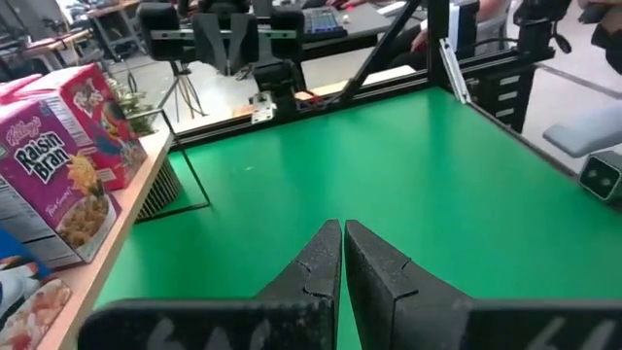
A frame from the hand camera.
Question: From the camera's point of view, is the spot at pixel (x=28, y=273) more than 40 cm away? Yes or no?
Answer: No

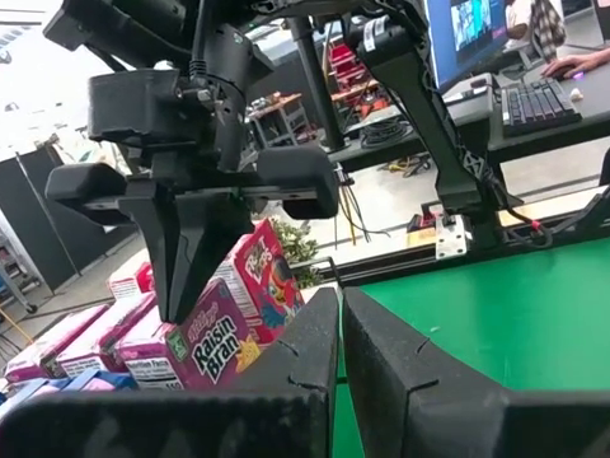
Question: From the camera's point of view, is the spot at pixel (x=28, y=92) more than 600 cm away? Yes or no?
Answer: No

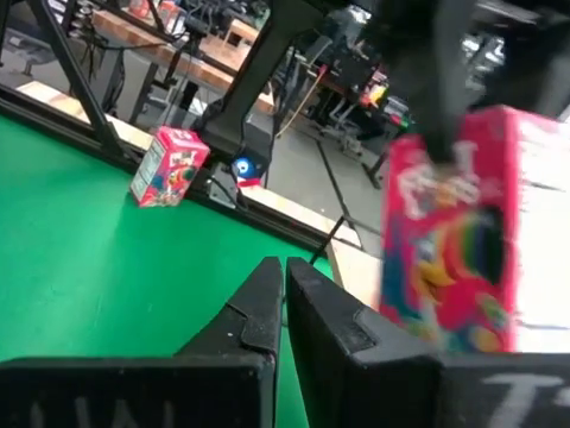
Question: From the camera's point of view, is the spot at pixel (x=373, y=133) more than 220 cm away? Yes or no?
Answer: Yes

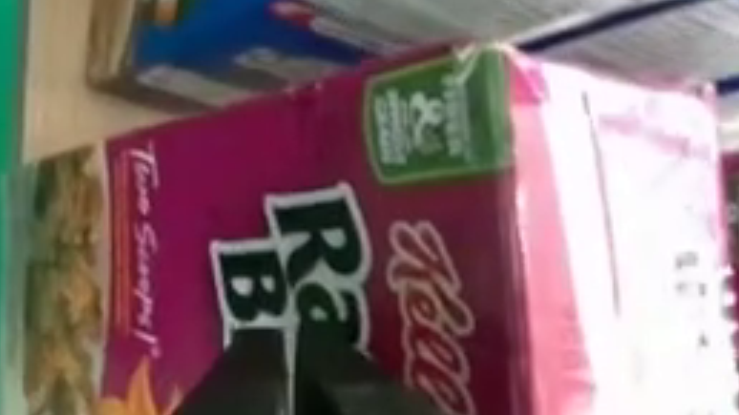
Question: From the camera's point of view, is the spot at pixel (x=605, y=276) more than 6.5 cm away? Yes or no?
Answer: Yes

